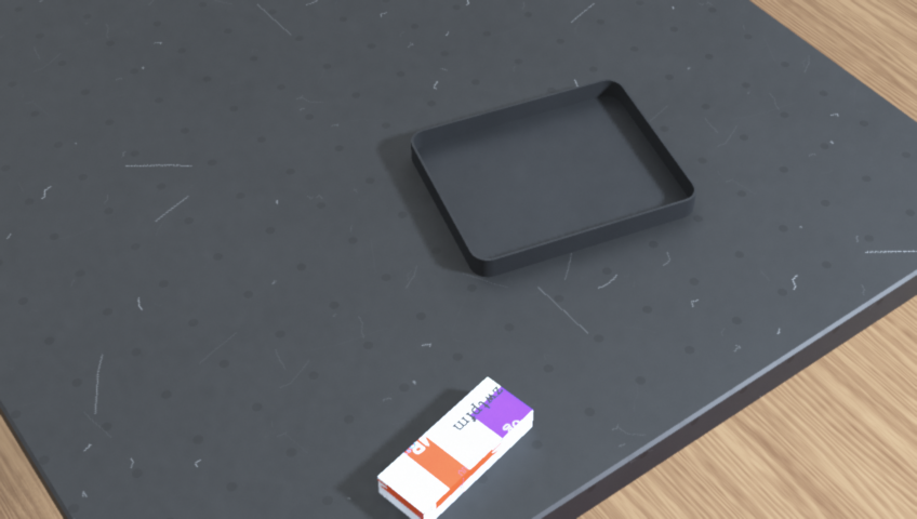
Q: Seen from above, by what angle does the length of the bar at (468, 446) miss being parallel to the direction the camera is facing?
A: 42 deg
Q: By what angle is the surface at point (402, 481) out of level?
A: 0 deg
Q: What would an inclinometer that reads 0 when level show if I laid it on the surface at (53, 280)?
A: 0 deg
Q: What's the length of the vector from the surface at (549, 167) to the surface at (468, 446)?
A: 0.23 m
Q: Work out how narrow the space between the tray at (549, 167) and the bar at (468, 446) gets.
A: 0.09 m
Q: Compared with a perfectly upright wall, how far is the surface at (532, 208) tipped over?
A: 90 deg
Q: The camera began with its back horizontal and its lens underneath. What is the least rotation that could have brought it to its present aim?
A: 41 deg
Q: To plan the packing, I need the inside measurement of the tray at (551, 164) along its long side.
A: 0.15 m
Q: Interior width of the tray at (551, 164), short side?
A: 0.12 m
